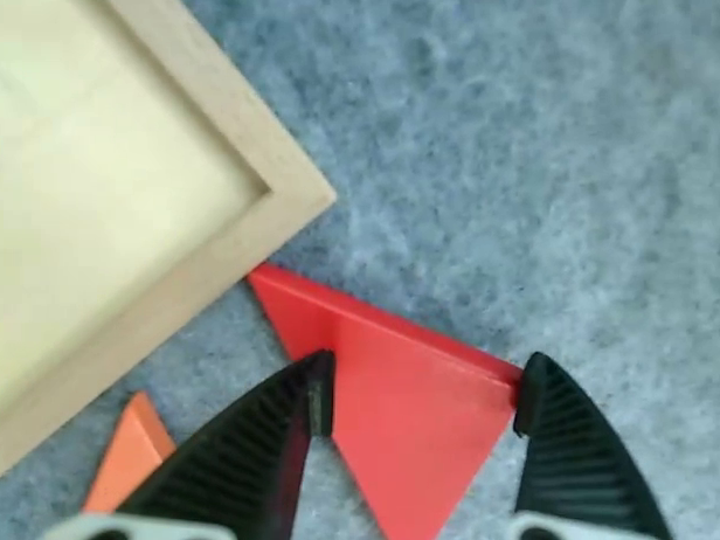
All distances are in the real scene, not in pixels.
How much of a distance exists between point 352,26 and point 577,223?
0.063m

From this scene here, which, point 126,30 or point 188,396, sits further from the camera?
point 188,396

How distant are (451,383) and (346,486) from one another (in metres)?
0.051

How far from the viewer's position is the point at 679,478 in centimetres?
14.1

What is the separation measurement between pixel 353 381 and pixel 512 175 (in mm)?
56

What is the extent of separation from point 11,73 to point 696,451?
0.181 meters

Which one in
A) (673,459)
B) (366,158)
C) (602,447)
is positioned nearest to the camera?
(602,447)

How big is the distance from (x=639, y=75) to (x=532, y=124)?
0.023 meters

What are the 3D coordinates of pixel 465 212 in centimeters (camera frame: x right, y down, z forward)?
(2.3, -1.3, 11.4)

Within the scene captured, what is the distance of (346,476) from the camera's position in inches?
5.49

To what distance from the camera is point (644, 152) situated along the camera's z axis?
0.110 meters

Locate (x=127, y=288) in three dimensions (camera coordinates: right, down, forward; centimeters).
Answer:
(-5.1, 0.4, 11.8)

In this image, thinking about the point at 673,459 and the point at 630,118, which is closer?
the point at 630,118

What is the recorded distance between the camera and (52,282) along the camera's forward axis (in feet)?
0.384

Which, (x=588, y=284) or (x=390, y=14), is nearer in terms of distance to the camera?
(x=390, y=14)

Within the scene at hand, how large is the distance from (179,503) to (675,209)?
11.2cm

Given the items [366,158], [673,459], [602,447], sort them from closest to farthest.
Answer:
[602,447]
[366,158]
[673,459]

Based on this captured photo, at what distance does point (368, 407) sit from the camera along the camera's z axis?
0.118m

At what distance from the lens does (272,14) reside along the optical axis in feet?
0.329

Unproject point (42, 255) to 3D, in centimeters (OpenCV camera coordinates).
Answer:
(-6.7, -0.3, 11.4)

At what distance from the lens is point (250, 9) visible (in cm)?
10.0

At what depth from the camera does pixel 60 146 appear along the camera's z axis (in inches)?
4.20

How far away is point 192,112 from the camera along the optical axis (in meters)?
0.102
